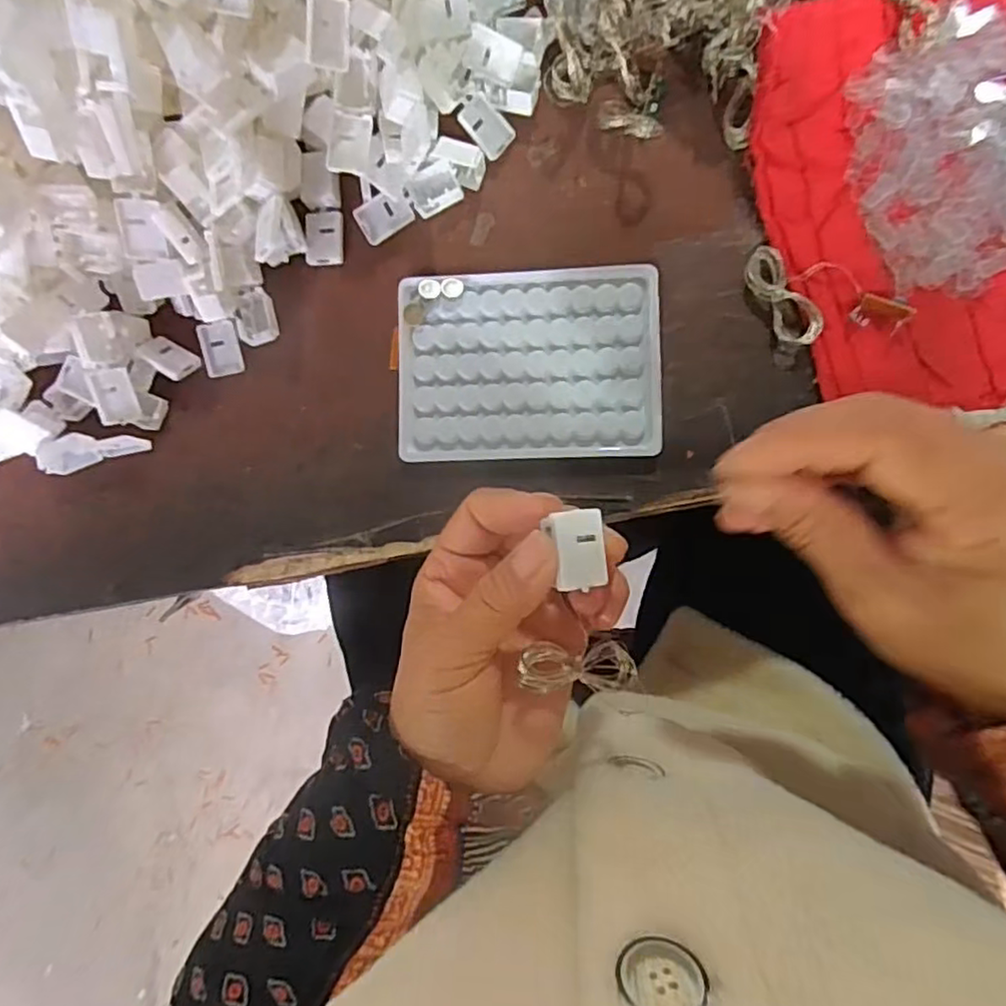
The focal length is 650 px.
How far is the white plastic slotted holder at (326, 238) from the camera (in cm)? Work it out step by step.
Opposite edges: (324, 210), (324, 266)
Actual span: about 3.0 cm
Span in pixels = 266 - 210 = 56 px
Distance from the camera = focal length * actual span / span in pixels = 650 * 3.0 / 56 = 34.8 cm
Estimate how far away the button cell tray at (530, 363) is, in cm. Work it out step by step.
Opposite edges: (397, 366), (661, 366)
Actual span: about 13.3 cm
Span in pixels = 661 - 397 = 264 px
Distance from the camera = focal length * actual span / span in pixels = 650 * 13.3 / 264 = 32.7 cm
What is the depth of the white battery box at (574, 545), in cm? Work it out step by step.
Opposite edges: (575, 507), (575, 592)
Actual span: about 2.9 cm
Span in pixels = 592 - 507 = 85 px
Distance from the camera = focal length * actual span / span in pixels = 650 * 2.9 / 85 = 22.2 cm
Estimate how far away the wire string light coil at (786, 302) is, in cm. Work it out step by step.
Opposite edges: (750, 253), (811, 345)
Actual span: about 5.3 cm
Span in pixels = sqrt((811 - 750)^2 + (345 - 253)^2) = 110 px
Distance from the camera = focal length * actual span / span in pixels = 650 * 5.3 / 110 = 31.3 cm
